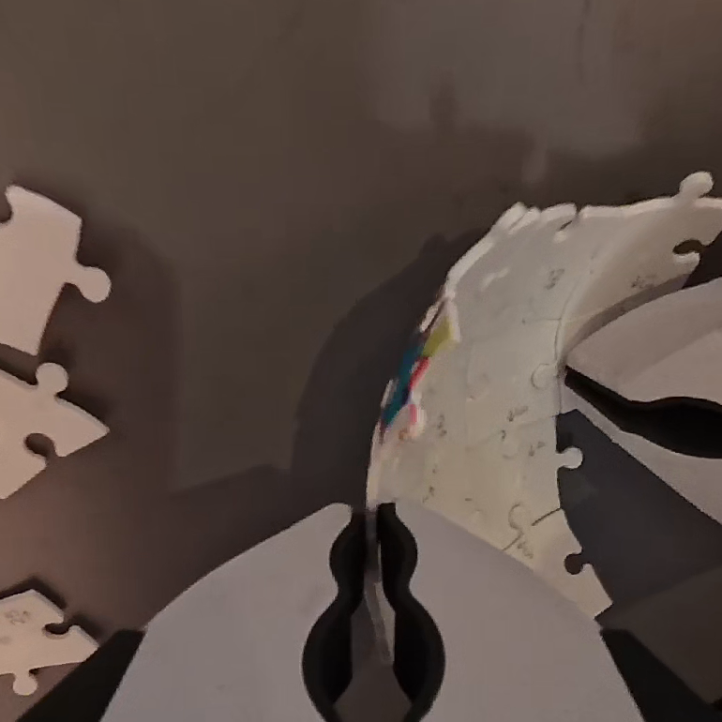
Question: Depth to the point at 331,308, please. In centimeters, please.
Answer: 16.4 cm

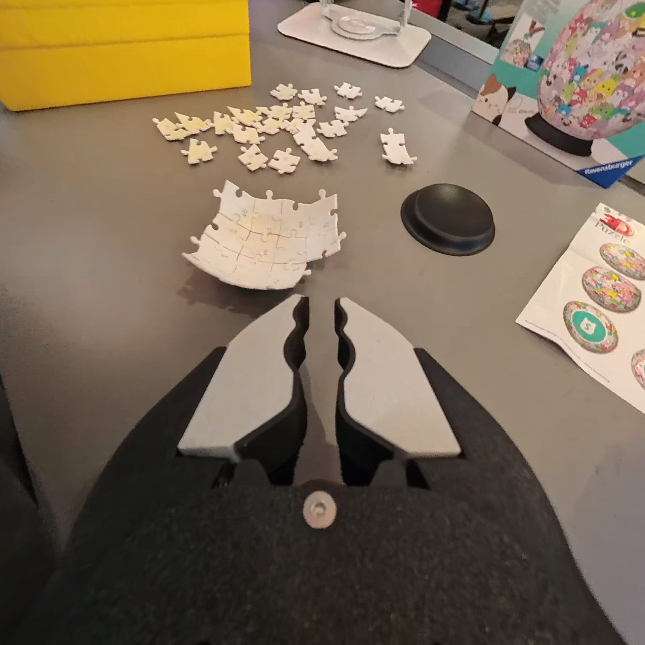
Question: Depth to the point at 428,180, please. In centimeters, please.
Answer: 29.1 cm

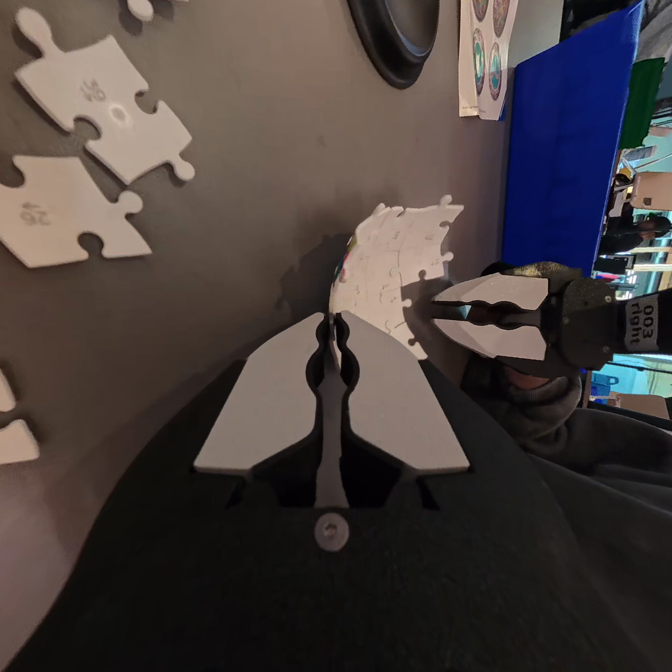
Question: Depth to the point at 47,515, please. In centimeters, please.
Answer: 8.1 cm

